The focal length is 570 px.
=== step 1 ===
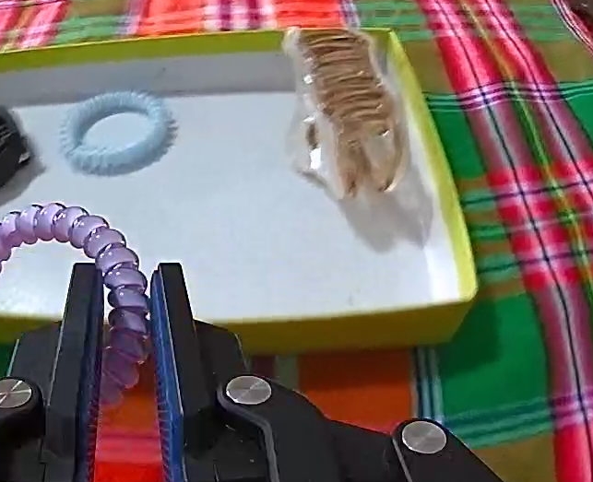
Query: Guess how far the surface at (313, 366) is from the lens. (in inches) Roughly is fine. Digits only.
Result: 8
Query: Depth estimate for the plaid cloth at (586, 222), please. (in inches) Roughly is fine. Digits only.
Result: 9
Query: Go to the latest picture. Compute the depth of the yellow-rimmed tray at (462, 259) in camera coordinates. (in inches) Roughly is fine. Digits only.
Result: 8
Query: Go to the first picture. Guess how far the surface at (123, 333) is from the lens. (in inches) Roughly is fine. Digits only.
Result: 5
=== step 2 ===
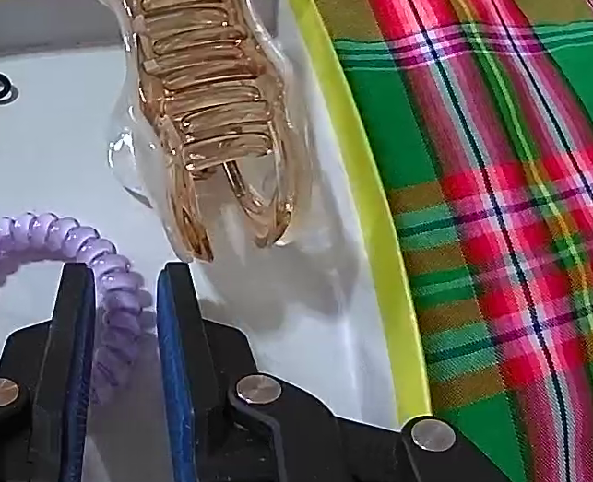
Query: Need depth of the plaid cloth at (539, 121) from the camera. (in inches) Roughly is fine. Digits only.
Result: 7
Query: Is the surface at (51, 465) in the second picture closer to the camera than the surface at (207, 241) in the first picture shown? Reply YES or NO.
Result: YES
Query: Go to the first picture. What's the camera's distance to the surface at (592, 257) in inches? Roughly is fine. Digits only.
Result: 9
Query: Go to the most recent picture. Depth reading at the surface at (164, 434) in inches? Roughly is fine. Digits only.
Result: 5
